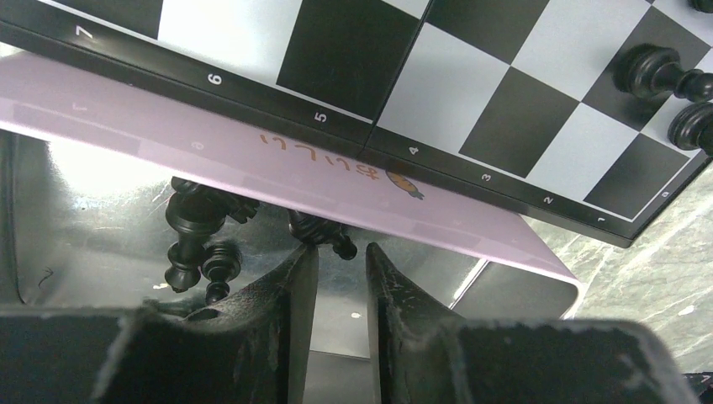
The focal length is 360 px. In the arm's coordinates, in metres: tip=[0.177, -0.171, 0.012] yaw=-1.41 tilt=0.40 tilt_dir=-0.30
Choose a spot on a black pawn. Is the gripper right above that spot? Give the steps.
Black pawn: at (315, 231)
Spot straight below the gripper: (340, 246)
Offset right in the picture ~ -0.011 m
Offset up in the picture ~ 0.016 m
Picture right, in the arm's axes = (cos(yaw), sin(yaw)) = (cos(-1.41), sin(-1.41)) = (0.160, -0.987)
Picture up, in the arm's axes = (-sin(yaw), cos(yaw)) = (0.987, 0.160)
Move = offset right * picture right + offset up * picture up = -0.011 * (0.160, -0.987) + 0.016 * (0.987, 0.160) = (0.014, 0.013) m
Target = tip + move = (0.177, -0.171) + (0.014, 0.013) = (0.191, -0.158) m
Length of the move = sqrt(0.014**2 + 0.013**2) = 0.019 m
Lined up (within 0.02 m)? 0.019 < 0.02, so yes
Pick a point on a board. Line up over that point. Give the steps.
Board: at (456, 90)
Spot straight below the gripper: (340, 246)
Offset right in the picture ~ 0.036 m
Offset up in the picture ~ 0.064 m
Picture right, in the arm's axes = (cos(yaw), sin(yaw)) = (cos(-1.41), sin(-1.41)) = (0.160, -0.987)
Picture up, in the arm's axes = (-sin(yaw), cos(yaw)) = (0.987, 0.160)
Move = offset right * picture right + offset up * picture up = 0.036 * (0.160, -0.987) + 0.064 * (0.987, 0.160) = (0.069, -0.025) m
Target = tip + move = (0.177, -0.171) + (0.069, -0.025) = (0.246, -0.196) m
Length of the move = sqrt(0.069**2 + (-0.025)**2) = 0.073 m
Lined up before the move (within 0.02 m)? 0.073 >= 0.02, so no
